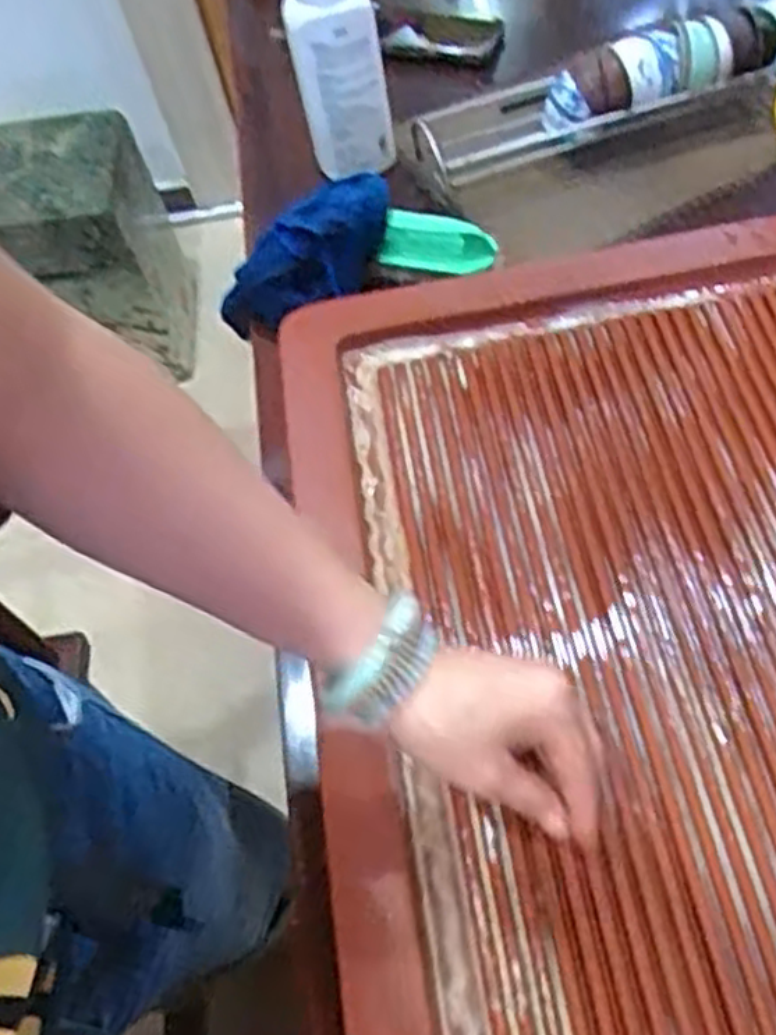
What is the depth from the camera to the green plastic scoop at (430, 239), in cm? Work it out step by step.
Edges: (383, 237), (498, 255)
Physical size across the line of sight ≈ 9.8 cm
Apparent size = √((498 − 383)² + (255 − 237)²) = 116 px
Focal length ≈ 960 px
Distance from the camera = focal length × physical size / apparent size = 960 × 9.8 / 116 = 81.1 cm
